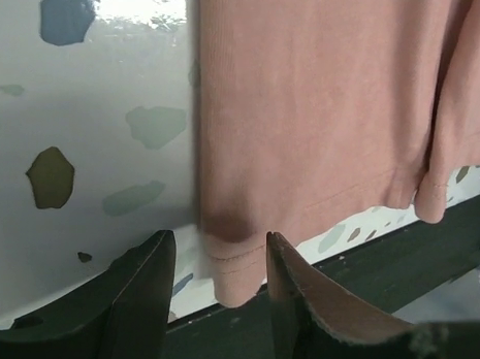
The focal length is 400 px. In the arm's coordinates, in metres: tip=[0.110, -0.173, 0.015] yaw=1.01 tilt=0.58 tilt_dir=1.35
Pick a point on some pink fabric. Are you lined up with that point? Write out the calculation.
Pink fabric: at (373, 49)
Where the gripper would land: (213, 229)
Offset right in the picture ≈ 0.073 m
Offset up in the picture ≈ 0.055 m
Picture right, in the arm's axes = (cos(yaw), sin(yaw)) = (cos(1.01), sin(1.01)) = (0.532, 0.847)
Picture up, in the arm's axes = (-sin(yaw), cos(yaw)) = (-0.847, 0.532)
Move = offset right × picture right + offset up × picture up = 0.073 × (0.532, 0.847) + 0.055 × (-0.847, 0.532) = (-0.008, 0.091) m
Target = tip + move = (0.110, -0.173) + (-0.008, 0.091) = (0.102, -0.082) m
Length of the move = √((-0.008)² + 0.091²) = 0.091 m
Lined up (within 0.02 m)? 0.091 ≥ 0.02, so no
